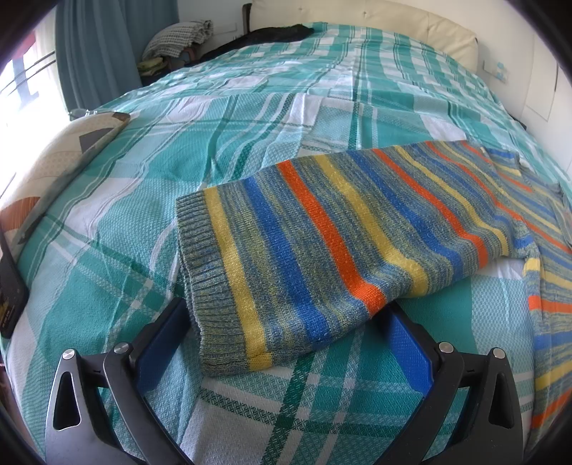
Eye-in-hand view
which is deeper the spot at pixel 467,225 or the spot at pixel 376,122
The spot at pixel 376,122
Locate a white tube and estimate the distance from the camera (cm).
No white tube visible
Which one is more in the foreground, the spot at pixel 364,147 or the spot at pixel 348,181?
The spot at pixel 348,181
